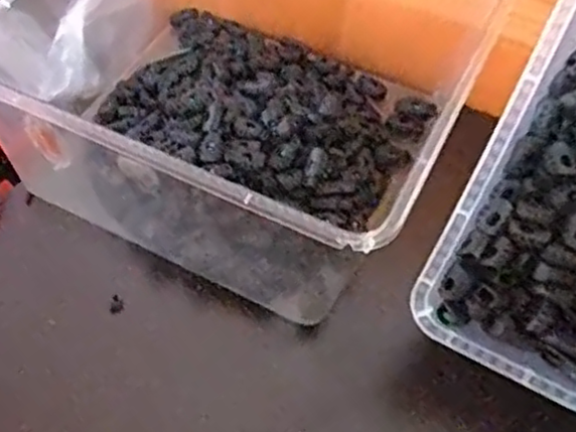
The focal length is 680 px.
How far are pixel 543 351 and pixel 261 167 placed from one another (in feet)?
0.68

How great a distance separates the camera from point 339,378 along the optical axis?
50.1cm

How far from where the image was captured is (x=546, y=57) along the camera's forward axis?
14.75 inches

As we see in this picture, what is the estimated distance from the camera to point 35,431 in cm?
46.4

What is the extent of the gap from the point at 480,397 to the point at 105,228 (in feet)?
0.95

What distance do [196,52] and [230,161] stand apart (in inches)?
6.61

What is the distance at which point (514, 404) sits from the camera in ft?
1.64

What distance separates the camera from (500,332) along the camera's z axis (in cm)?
41.1

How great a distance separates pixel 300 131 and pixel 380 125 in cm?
10.0

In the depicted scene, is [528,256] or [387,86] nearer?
[528,256]

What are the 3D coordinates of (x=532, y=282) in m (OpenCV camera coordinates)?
(0.132, 0.038, 0.410)

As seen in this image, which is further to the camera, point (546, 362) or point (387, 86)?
point (387, 86)

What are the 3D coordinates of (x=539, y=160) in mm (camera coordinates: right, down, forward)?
(140, -31, 427)

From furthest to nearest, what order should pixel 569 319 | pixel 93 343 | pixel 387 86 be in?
pixel 387 86 → pixel 93 343 → pixel 569 319

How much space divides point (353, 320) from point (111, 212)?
0.635 feet

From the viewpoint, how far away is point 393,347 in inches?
19.87

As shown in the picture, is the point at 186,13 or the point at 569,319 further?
the point at 186,13

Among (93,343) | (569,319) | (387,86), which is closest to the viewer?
(569,319)

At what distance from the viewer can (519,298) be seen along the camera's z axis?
1.347 feet

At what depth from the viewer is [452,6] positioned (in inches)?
23.83

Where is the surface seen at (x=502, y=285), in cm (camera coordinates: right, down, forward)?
(11.7, 4.0, 41.1)

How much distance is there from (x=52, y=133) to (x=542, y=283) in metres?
0.30

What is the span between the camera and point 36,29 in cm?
59.5
